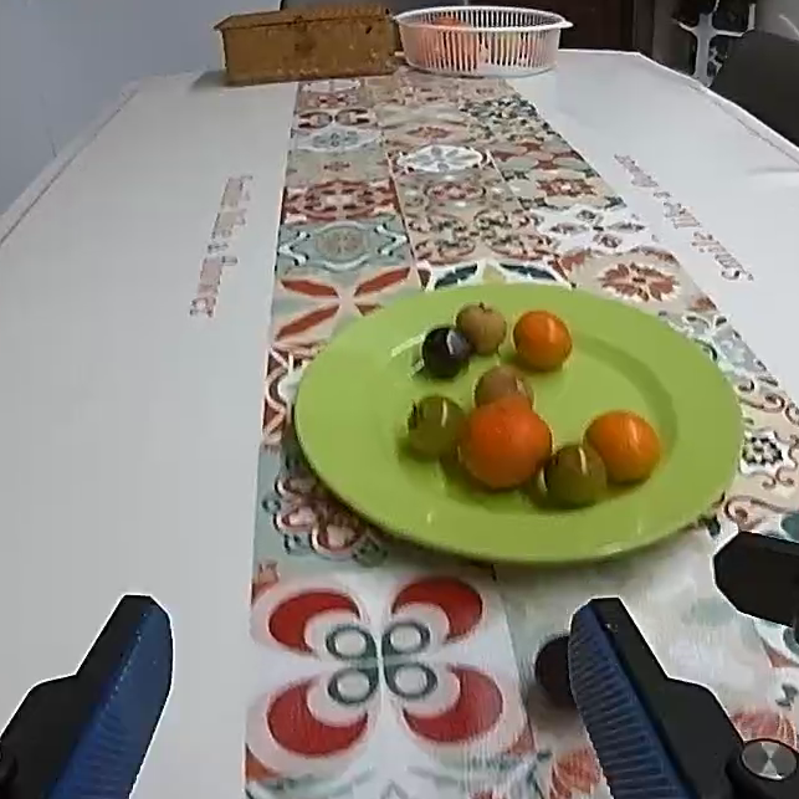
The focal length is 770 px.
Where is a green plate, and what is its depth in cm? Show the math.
Pixel: (362, 385)
Edges: (295, 410), (741, 436)
Apparent size = √((741 - 295)² + (436 - 410)²) = 447 px
Actual size ≈ 21.4 cm
Distance from the camera = focal length · actual size / apparent size = 770 · 21.4 / 447 = 36.9 cm
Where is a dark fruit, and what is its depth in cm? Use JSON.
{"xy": [444, 352], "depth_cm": 39.6}
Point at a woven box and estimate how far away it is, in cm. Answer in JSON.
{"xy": [300, 44], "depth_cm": 101.9}
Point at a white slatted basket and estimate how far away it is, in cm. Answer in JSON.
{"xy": [479, 37], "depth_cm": 96.7}
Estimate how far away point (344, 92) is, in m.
0.967
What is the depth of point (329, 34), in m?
1.013
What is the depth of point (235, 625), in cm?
29.0
